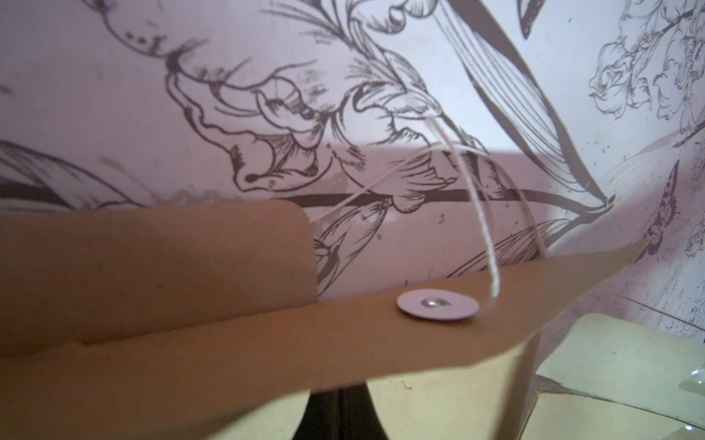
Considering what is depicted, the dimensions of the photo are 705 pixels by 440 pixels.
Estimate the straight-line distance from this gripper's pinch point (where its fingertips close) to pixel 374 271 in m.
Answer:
0.03

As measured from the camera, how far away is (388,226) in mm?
97

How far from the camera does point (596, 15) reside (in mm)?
122

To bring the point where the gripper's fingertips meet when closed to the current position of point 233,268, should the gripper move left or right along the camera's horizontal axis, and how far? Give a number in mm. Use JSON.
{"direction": "left", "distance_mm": 32}

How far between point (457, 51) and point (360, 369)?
10.9 centimetres

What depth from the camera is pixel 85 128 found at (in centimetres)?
5.7

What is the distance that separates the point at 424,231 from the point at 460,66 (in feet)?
0.20

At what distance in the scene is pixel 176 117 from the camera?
63mm

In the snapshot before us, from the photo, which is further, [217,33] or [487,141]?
[487,141]

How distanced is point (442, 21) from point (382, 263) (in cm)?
8.6

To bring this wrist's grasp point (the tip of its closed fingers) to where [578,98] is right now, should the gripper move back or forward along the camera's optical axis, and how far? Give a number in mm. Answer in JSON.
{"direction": "forward", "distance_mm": 35}

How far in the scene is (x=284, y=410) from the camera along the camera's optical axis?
0.303ft

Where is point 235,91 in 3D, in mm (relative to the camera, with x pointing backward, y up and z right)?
(-67, 32, -28)

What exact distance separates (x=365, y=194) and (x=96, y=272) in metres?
0.08

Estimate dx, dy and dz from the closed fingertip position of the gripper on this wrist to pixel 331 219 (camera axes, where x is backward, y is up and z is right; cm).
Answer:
(0.9, 4.9, -0.3)

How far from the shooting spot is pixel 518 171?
0.401ft

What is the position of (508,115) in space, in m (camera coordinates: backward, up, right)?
(-0.112, 0.043, 0.076)

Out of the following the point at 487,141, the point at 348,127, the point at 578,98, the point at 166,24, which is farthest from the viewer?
the point at 578,98

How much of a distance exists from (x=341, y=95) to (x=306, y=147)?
1.9 centimetres

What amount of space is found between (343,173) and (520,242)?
0.372 feet

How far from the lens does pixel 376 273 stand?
99mm

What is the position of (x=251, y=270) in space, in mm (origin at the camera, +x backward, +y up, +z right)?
(-77, -16, -28)

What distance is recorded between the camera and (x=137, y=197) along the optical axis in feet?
0.21

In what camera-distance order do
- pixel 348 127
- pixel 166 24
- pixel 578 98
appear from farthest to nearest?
pixel 578 98
pixel 348 127
pixel 166 24

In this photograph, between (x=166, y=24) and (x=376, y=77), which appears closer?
(x=166, y=24)

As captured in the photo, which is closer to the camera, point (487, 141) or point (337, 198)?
point (337, 198)

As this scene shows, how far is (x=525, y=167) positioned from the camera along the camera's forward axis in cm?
12.4
